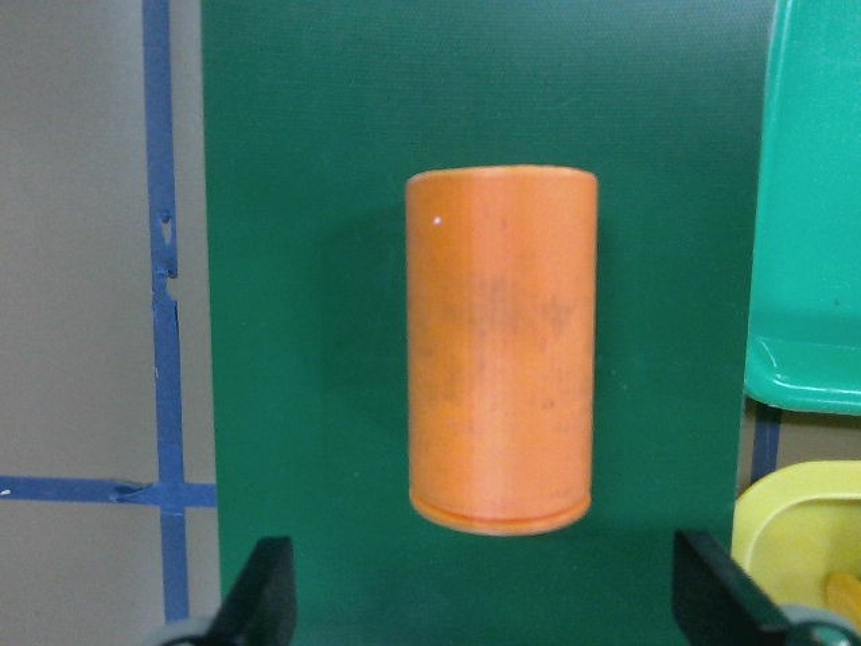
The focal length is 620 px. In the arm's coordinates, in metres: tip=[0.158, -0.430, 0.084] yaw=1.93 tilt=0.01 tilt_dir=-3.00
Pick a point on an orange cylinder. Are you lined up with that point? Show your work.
Orange cylinder: pixel (501, 236)
Spot straight below the gripper: (475, 519)
Offset right in the image ≈ 0.003 m
Offset up in the image ≈ 0.080 m
Image right, in the arm's axes = (cos(yaw), sin(yaw)) = (cos(1.93), sin(1.93)) = (-0.352, 0.936)
Image up, in the arm's axes = (-sin(yaw), cos(yaw)) = (-0.936, -0.352)
Move = offset right × image right + offset up × image up = 0.003 × (-0.352, 0.936) + 0.080 × (-0.936, -0.352) = (-0.076, -0.025) m
Goal = tip + move = (0.158, -0.430) + (-0.076, -0.025) = (0.082, -0.455) m
Distance to move = √((-0.076)² + (-0.025)²) = 0.080 m
Lined up (within 0.02 m)? 0.080 ≥ 0.02, so no
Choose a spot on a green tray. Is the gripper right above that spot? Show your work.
Green tray: pixel (805, 295)
Spot straight below the gripper: (475, 519)
Offset right in the image ≈ 0.131 m
Offset up in the image ≈ 0.061 m
Image right, in the arm's axes = (cos(yaw), sin(yaw)) = (cos(1.93), sin(1.93)) = (-0.352, 0.936)
Image up, in the arm's axes = (-sin(yaw), cos(yaw)) = (-0.936, -0.352)
Move = offset right × image right + offset up × image up = 0.131 × (-0.352, 0.936) + 0.061 × (-0.936, -0.352) = (-0.103, 0.101) m
Goal = tip + move = (0.158, -0.430) + (-0.103, 0.101) = (0.055, -0.329) m
Distance to move = √((-0.103)² + 0.101²) = 0.144 m
Lined up (within 0.02 m)? 0.144 ≥ 0.02, so no
